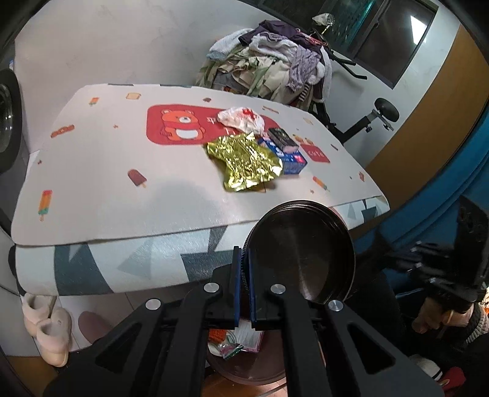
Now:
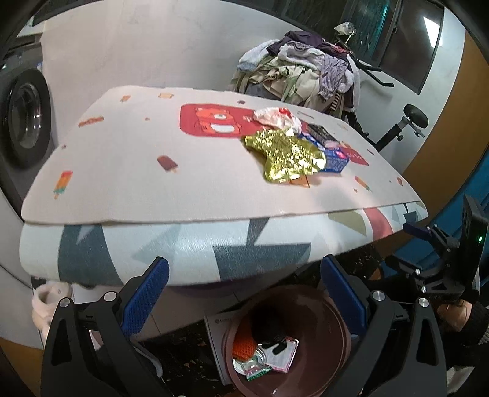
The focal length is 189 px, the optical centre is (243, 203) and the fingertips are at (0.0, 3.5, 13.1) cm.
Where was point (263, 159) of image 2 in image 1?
[223, 166]
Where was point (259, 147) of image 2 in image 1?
[220, 154]
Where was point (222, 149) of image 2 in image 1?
[186, 158]
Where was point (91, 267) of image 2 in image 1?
[85, 280]
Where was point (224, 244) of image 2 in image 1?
[190, 252]
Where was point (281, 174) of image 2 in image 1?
[239, 183]
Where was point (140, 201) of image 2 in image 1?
[117, 218]
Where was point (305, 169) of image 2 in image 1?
[262, 177]
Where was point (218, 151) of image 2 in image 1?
[182, 160]
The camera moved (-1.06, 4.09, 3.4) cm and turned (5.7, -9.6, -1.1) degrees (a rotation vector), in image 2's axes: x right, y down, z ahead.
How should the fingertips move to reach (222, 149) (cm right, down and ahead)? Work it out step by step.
Match in image 1: (186, 158)
Lens distortion: small
Without the rotation = (186, 158) rotated by (-5.7, 9.6, 1.1) degrees = (221, 178)
Parallax in y = 178 - 149 = 29 px
Pixels from centre = 178 - 203 = -25 px
Depth = (focal length * move down - pixels from centre * move ahead) / parallax = (189 * 4.09 - (-25) * 3.4) / 29 = (773.01 - (-85)) / 29 = 858.01 / 29 = 29.6 cm
Right of the camera ~ -3.4 cm
Down from the camera ~ -8.7 cm
Offset = (right, down, depth) - fingertips = (-3.4, -8.7, 29.6) - (0.0, 3.5, 13.1) = (-3.4, -12.2, 16.5) cm
Between the fingers? no
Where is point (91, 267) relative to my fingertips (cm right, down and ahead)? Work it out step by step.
Match in image 1: (85, 280)
Lens distortion: too large to triangulate
Depth by eye ~ 13.5 cm
Right of the camera ~ -15.1 cm
Down from the camera ~ 6.4 cm
Offset = (right, down, depth) - fingertips = (-15.1, 6.4, 13.5) - (0.0, 3.5, 13.1) = (-15.1, 2.9, 0.4) cm
Between the fingers? no
